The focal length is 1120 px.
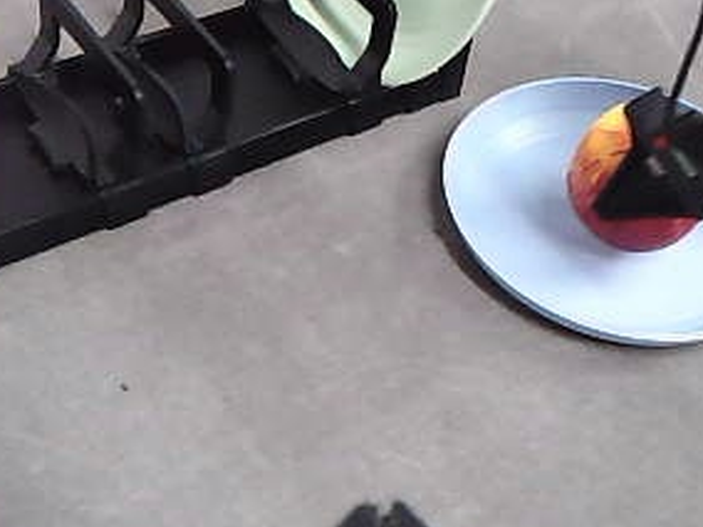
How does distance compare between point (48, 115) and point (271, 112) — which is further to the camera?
point (271, 112)

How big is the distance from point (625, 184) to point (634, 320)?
2.88 inches

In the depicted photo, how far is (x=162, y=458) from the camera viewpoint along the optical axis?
0.501 m

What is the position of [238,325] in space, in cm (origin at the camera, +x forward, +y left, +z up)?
(55.4, 5.6, -3.1)

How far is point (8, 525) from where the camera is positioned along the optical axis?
18.59 inches

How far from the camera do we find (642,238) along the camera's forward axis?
0.580m

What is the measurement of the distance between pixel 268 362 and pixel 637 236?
201 millimetres

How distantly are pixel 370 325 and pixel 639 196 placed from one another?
14.7 centimetres

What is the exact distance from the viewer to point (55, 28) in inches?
24.08

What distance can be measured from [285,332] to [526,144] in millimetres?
197

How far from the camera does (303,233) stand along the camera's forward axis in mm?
599

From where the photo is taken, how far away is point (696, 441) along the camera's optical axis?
537mm

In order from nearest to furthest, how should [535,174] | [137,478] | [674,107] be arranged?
[137,478] < [674,107] < [535,174]

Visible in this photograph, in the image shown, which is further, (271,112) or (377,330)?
(271,112)

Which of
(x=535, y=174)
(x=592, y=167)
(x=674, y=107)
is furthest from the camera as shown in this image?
(x=535, y=174)

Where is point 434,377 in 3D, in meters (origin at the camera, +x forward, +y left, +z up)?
(0.546, -0.041, -0.056)

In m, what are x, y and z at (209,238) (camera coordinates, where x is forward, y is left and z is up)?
(0.590, 0.074, 0.013)

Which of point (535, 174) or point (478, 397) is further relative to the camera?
point (535, 174)

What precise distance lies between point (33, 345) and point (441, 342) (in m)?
0.197

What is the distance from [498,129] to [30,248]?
0.270 metres

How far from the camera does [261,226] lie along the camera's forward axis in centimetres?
60.0

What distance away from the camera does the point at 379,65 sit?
0.633 metres

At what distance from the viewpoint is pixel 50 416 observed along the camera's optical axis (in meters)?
0.509
